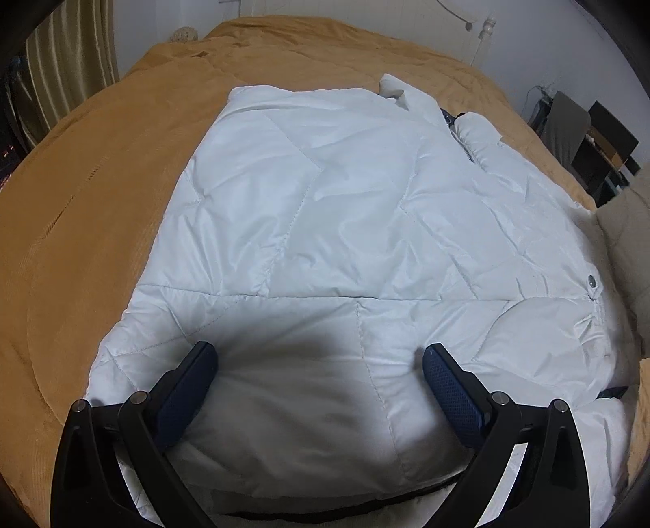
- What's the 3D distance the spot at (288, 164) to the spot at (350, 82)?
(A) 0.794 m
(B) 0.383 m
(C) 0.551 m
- B
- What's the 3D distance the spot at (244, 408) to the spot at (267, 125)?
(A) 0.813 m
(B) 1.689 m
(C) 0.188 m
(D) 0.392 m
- C
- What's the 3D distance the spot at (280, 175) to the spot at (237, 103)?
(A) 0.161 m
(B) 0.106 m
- B
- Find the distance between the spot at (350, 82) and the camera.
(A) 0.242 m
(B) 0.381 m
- B
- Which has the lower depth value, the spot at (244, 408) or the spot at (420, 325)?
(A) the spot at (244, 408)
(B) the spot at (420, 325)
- A
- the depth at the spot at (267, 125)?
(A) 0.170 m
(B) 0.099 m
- A
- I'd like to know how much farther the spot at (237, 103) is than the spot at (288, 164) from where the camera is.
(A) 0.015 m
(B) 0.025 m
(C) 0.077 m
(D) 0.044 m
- B
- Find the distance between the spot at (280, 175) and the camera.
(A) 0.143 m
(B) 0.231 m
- A
